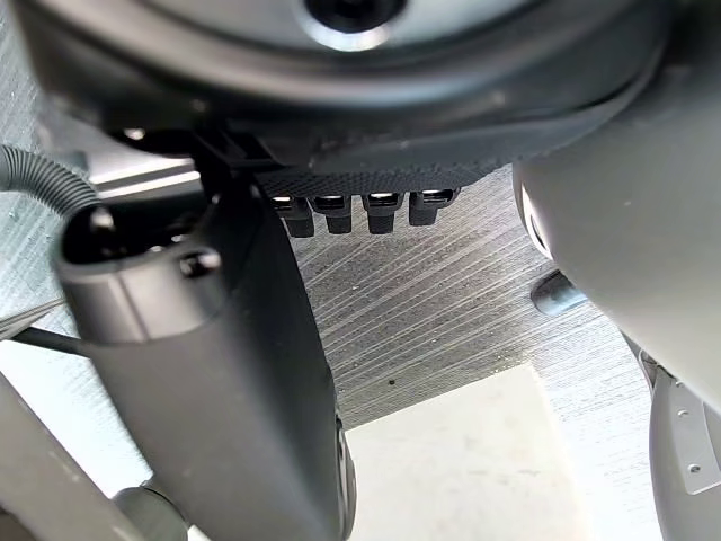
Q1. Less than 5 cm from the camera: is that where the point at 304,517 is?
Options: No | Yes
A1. No

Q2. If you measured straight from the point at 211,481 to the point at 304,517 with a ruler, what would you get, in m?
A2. 0.023 m.

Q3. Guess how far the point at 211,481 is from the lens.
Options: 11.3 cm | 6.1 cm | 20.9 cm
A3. 6.1 cm

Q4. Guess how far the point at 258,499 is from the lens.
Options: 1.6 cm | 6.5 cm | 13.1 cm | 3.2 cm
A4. 6.5 cm

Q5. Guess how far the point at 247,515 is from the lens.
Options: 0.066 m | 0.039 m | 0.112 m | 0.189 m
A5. 0.066 m

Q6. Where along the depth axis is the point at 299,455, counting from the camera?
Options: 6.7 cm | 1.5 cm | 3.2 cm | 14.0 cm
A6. 6.7 cm

